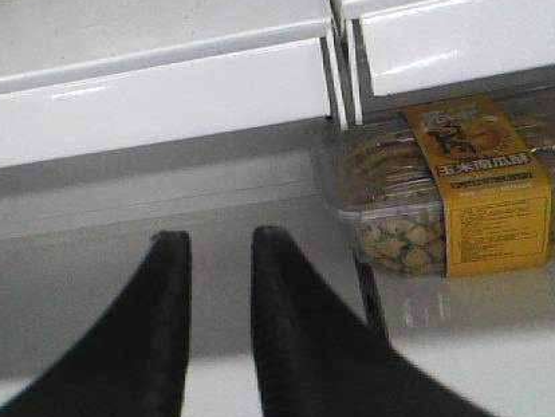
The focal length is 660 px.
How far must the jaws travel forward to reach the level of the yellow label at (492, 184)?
31.4 centimeters
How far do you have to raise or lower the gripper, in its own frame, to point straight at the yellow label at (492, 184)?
down 14.4 centimeters
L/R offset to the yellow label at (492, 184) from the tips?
right 20.0 centimeters
